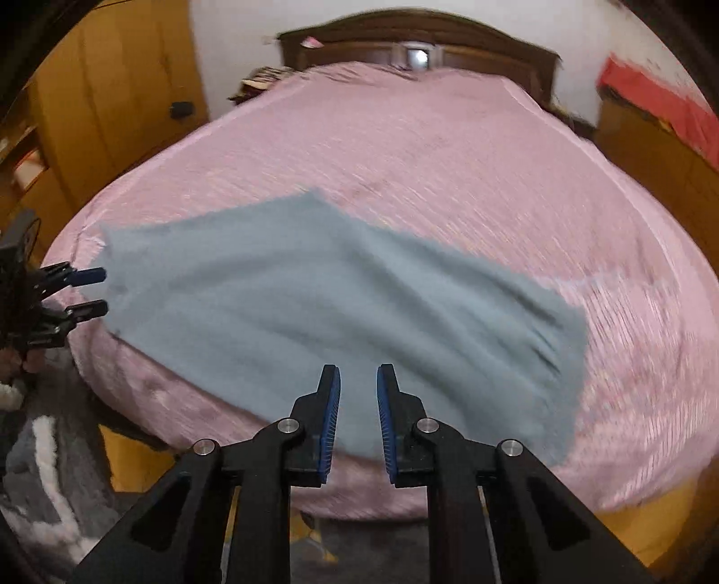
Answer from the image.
Q1. How far does the camera sit from the surface at 180,320 in m?
A1. Approximately 0.239 m.

Q2. I want the depth gap: how far behind the surface at 374,481 is the surface at 150,258 in m?
A2. Approximately 0.145 m.

Q3. Which of these two is further from the camera: the surface at 291,255, the surface at 518,412?
A3. The surface at 291,255.

